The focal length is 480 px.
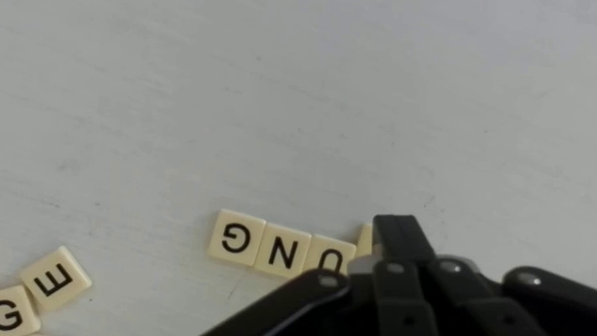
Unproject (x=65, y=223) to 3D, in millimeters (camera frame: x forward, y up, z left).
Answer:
(182, -21, 87)

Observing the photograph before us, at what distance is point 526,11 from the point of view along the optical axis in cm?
19.4

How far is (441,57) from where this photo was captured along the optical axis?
19.2cm

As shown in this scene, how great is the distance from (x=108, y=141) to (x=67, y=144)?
0.047ft

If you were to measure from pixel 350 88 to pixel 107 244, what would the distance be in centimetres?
11.1

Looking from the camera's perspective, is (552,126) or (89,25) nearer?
(89,25)

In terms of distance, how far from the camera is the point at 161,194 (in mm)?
184

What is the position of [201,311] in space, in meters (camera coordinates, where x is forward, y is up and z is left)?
(0.190, -0.057, 0.039)

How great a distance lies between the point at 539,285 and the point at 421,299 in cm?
3.3

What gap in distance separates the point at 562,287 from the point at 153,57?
152mm

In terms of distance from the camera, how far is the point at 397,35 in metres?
0.189

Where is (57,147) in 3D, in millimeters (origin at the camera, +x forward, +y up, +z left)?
(179, 7, 88)

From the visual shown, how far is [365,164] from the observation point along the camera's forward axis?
0.630ft

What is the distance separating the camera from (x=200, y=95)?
18.3cm

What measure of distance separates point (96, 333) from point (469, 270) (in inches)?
5.61

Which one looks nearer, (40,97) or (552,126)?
(40,97)

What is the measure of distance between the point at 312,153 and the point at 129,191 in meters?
0.071

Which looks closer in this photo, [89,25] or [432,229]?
[89,25]

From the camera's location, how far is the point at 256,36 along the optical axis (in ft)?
0.602

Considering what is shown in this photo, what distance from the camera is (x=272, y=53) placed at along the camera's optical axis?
0.185 m

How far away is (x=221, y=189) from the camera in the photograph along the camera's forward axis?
18.7 cm
